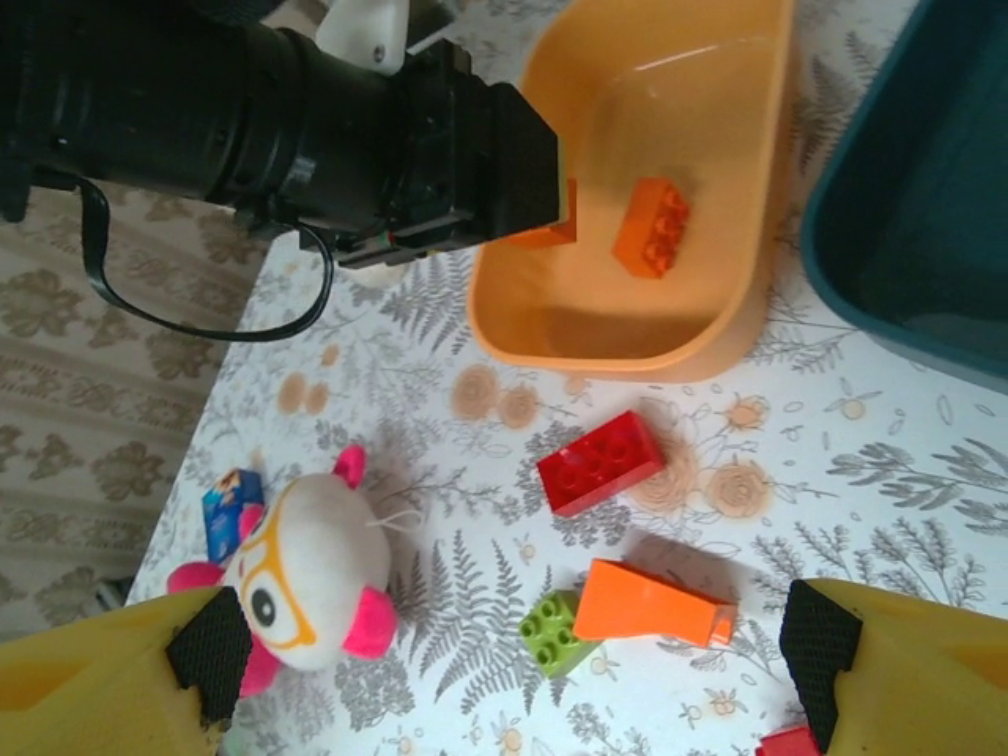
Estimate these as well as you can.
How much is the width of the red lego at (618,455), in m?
Approximately 0.034 m.
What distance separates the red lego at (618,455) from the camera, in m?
Approximately 0.323 m.
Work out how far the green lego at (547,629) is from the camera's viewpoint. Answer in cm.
Approximately 31.8 cm.
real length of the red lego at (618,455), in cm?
Approximately 6.6 cm.
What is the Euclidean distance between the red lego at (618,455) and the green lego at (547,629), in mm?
Approximately 97 mm.
